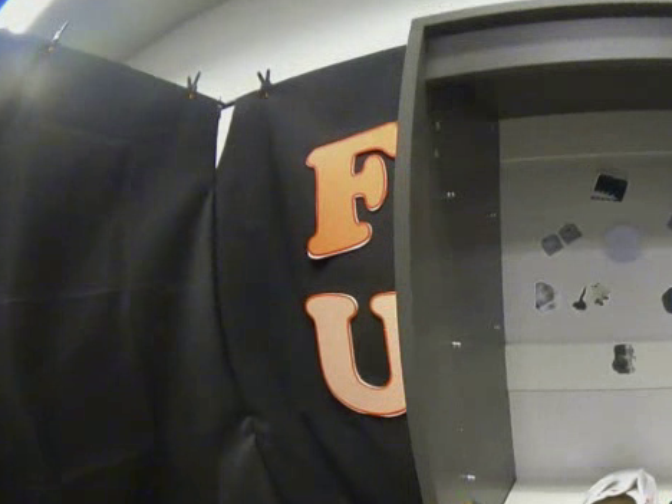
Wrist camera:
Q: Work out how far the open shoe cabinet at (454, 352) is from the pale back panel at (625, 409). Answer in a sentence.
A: The straight-line distance between the open shoe cabinet at (454, 352) and the pale back panel at (625, 409) is 303 millimetres.
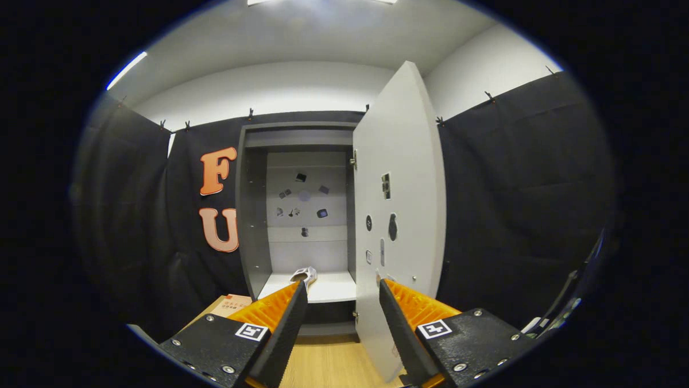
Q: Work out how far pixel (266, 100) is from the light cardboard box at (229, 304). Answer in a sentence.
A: The straight-line distance between pixel (266, 100) and the light cardboard box at (229, 304) is 1612 millimetres.
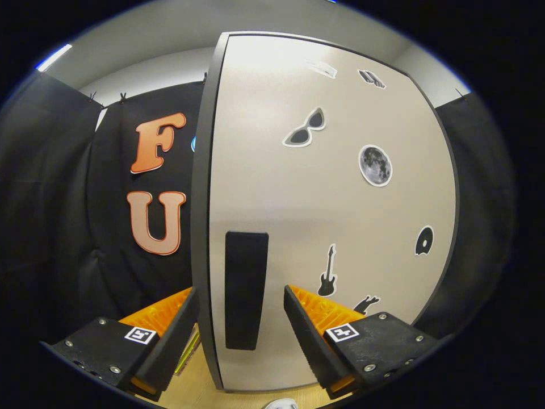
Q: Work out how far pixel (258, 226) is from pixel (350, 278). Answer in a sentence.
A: The straight-line distance between pixel (258, 226) and pixel (350, 278) is 114 millimetres.
